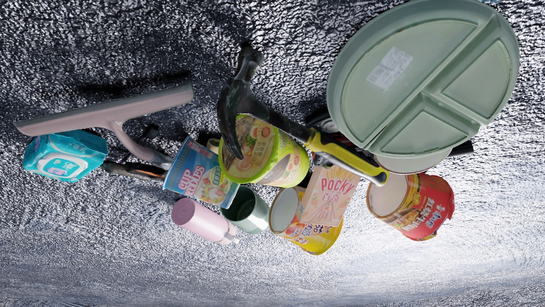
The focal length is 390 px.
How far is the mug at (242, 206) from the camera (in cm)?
85.6
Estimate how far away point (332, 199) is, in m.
0.71
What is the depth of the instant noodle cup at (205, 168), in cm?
63.7
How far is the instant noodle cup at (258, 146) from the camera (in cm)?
61.7
